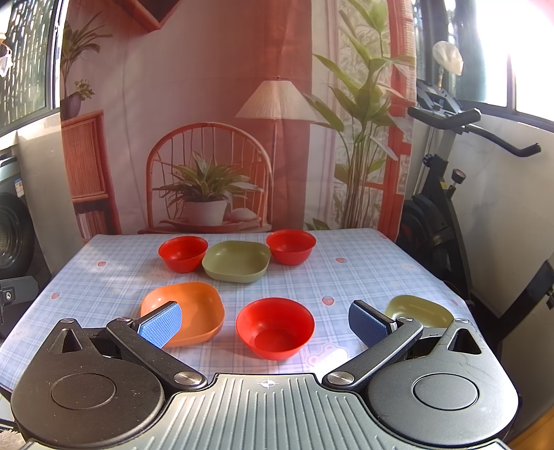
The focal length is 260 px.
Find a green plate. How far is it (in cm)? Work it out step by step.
Location: (236, 260)
Edges: (203, 258), (268, 264)
Span in the image = sqrt((268 - 203)**2 + (264 - 258)**2) = 65 px
Physical span ~ 14.9 cm
Depth = focal length * physical span / span in the image = 260 * 14.9 / 65 = 59.6 cm
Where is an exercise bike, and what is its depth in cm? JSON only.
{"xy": [447, 194], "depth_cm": 76.3}
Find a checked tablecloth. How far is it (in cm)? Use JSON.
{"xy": [364, 270], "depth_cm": 59.1}
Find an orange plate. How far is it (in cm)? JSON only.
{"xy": [189, 308], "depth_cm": 47.1}
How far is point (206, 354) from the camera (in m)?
0.381
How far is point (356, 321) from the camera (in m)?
0.116
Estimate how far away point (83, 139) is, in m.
0.665
